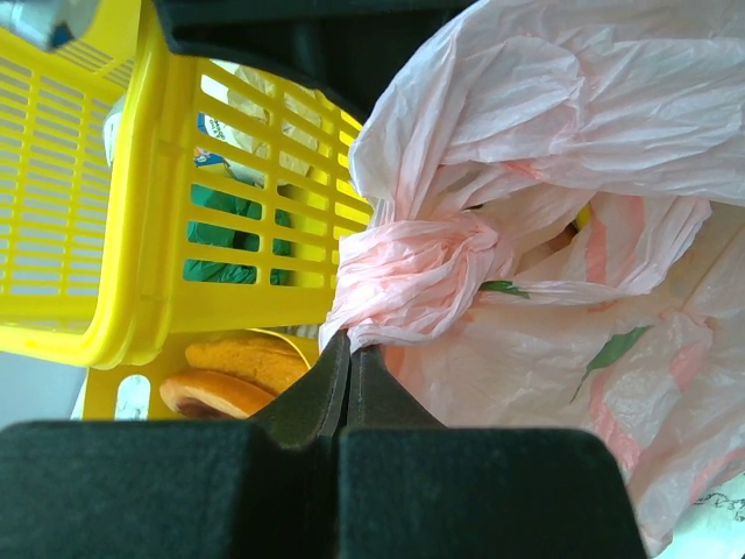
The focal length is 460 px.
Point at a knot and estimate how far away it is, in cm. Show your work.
Pixel: (412, 276)
Edge pixels: (407, 221), (423, 341)
Apparent size = sqrt((423 - 407)^2 + (341 - 221)^2) = 121 px
Physical size ≈ 3.7 cm
Depth = focal length * physical size / apparent size = 460 * 3.7 / 121 = 14.1 cm
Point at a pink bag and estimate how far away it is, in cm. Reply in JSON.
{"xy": [539, 110], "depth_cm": 14.0}
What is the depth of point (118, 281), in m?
0.15
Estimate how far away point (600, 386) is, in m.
0.21
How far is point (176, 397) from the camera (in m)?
0.45
